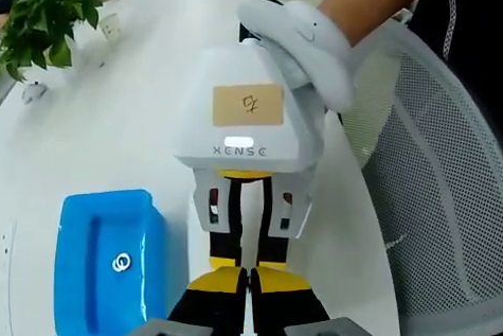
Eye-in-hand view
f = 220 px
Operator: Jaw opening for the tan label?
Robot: 1.5 centimeters
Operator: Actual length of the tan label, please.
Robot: 2.6 centimeters
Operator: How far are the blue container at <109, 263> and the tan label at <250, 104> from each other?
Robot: 24.4 centimeters
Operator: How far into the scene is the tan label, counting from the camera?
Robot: 7.9 centimeters
